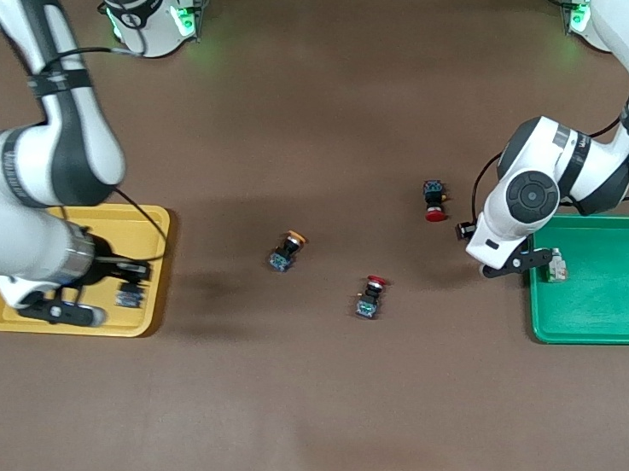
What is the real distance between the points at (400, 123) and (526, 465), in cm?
71.6
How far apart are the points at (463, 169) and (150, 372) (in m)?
0.732
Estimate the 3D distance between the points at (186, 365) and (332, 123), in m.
0.574
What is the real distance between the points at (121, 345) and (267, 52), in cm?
70.7
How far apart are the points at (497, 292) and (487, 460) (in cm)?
30.4
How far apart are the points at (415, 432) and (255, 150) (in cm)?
65.8
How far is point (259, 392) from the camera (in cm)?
102.2
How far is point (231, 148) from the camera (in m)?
1.193
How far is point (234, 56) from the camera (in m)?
1.283
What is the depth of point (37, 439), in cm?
99.8
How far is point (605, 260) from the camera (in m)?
1.090
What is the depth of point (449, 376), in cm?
102.6
